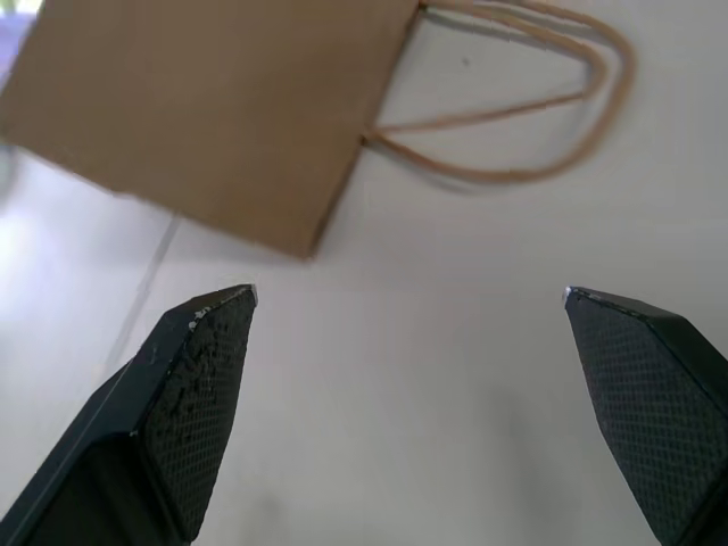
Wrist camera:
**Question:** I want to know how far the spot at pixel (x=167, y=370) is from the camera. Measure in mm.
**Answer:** Roughly 62 millimeters.

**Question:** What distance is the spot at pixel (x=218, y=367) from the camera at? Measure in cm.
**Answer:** I'd say 7.8 centimeters.

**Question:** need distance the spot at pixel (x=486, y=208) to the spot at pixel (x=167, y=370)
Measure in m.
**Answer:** About 0.129 meters, straight-line.

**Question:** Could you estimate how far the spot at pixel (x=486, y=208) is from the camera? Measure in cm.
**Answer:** That's 16.4 centimeters.

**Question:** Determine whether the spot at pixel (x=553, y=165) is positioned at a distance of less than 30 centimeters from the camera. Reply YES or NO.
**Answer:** YES

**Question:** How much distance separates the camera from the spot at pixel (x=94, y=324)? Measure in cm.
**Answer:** It's about 25.0 centimeters away.

